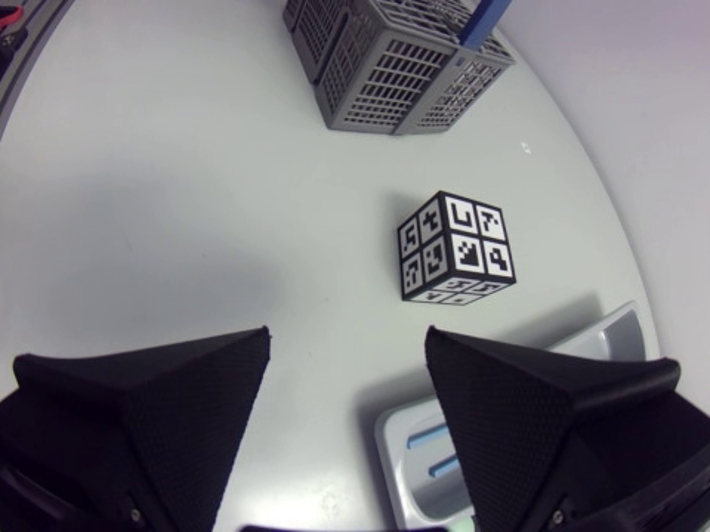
I'm wondering how far the basket located at (388, 59) is from the cube located at (456, 247). approx. 0.145 metres
For the log: distance between pixel (274, 322) and pixel (197, 254)? approx. 0.066 metres
How far away from the viewer does the basket located at (388, 59) sit? approx. 0.212 metres
